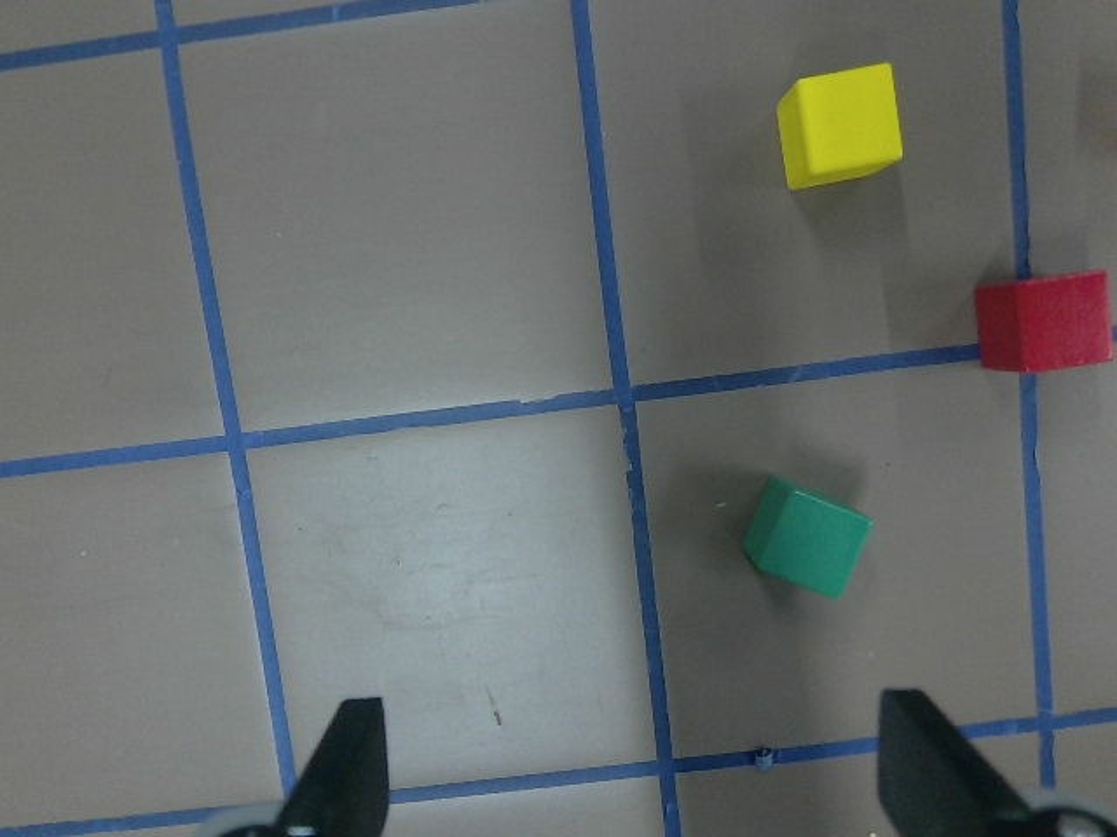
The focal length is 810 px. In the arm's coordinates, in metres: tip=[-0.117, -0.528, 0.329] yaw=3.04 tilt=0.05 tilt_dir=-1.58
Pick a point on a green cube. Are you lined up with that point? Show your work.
Green cube: at (805, 539)
Spot straight below the gripper: (591, 481)
Error right in the image ≈ 0.116 m
Error up in the image ≈ -0.027 m
Image right, in the arm's axes = (cos(yaw), sin(yaw)) = (cos(3.04), sin(3.04)) = (-0.995, 0.101)
Image up, in the arm's axes = (-sin(yaw), cos(yaw)) = (-0.101, -0.995)
Move = error right × image right + error up × image up = 0.116 × (-0.995, 0.101) + (-0.027) × (-0.101, -0.995) = (-0.113, 0.039) m
Target = tip + move = (-0.117, -0.528) + (-0.113, 0.039) = (-0.230, -0.489) m
Length of the move = √((-0.113)² + 0.039²) = 0.120 m
Lined up (within 0.02 m)? 0.120 ≥ 0.02, so no
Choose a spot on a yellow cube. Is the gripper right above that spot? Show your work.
Yellow cube: at (840, 121)
Spot straight below the gripper: (591, 481)
Error right in the image ≈ 0.133 m
Error up in the image ≈ 0.196 m
Image right, in the arm's axes = (cos(yaw), sin(yaw)) = (cos(3.04), sin(3.04)) = (-0.995, 0.101)
Image up, in the arm's axes = (-sin(yaw), cos(yaw)) = (-0.101, -0.995)
Move = error right × image right + error up × image up = 0.133 × (-0.995, 0.101) + 0.196 × (-0.101, -0.995) = (-0.152, -0.182) m
Target = tip + move = (-0.117, -0.528) + (-0.152, -0.182) = (-0.269, -0.710) m
Length of the move = √((-0.152)² + (-0.182)²) = 0.237 m
Lined up (within 0.02 m)? 0.237 ≥ 0.02, so no
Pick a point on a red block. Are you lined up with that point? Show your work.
Red block: at (1044, 323)
Spot straight below the gripper: (591, 481)
Error right in the image ≈ 0.244 m
Error up in the image ≈ 0.089 m
Image right, in the arm's axes = (cos(yaw), sin(yaw)) = (cos(3.04), sin(3.04)) = (-0.995, 0.101)
Image up, in the arm's axes = (-sin(yaw), cos(yaw)) = (-0.101, -0.995)
Move = error right × image right + error up × image up = 0.244 × (-0.995, 0.101) + 0.089 × (-0.101, -0.995) = (-0.252, -0.064) m
Target = tip + move = (-0.117, -0.528) + (-0.252, -0.064) = (-0.369, -0.592) m
Length of the move = √((-0.252)² + (-0.064)²) = 0.260 m
Lined up (within 0.02 m)? 0.260 ≥ 0.02, so no
